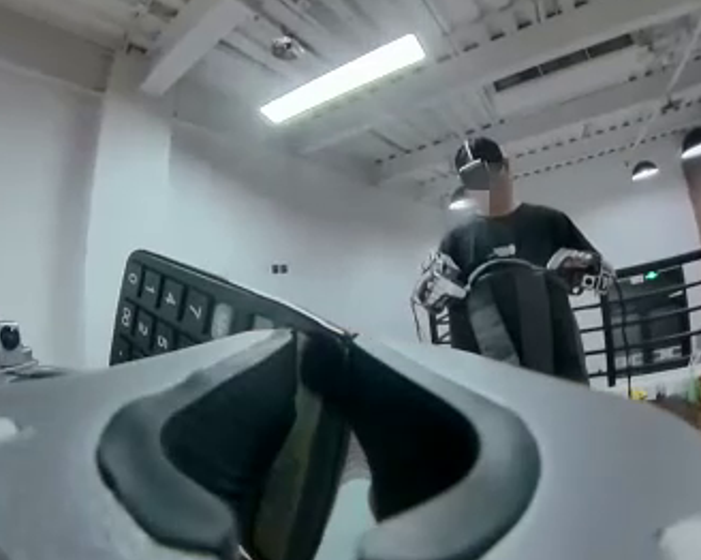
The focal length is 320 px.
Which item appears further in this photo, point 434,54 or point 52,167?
point 434,54

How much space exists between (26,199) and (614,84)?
5.68 metres

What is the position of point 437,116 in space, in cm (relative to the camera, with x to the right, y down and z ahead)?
(107.5, -188.2, 342.8)

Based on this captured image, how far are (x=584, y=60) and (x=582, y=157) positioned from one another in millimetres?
2856

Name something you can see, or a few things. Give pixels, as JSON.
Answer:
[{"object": "calculator", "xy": [193, 306]}]

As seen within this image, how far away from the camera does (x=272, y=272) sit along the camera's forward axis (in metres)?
3.20

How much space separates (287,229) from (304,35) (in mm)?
1974

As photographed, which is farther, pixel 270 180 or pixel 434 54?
pixel 270 180

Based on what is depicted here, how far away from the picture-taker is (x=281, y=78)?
2383mm

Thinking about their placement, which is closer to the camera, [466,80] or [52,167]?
[52,167]

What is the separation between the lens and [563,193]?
4791 millimetres

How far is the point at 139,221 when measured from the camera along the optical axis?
6.263 ft

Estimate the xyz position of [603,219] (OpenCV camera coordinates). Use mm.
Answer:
(4091, -716, 4498)

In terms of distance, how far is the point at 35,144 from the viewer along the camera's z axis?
1434 millimetres

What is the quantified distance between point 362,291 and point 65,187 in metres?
3.47

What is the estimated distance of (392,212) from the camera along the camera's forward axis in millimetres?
5043

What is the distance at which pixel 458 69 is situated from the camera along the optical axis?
2288 millimetres

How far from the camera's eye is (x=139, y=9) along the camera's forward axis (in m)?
1.31
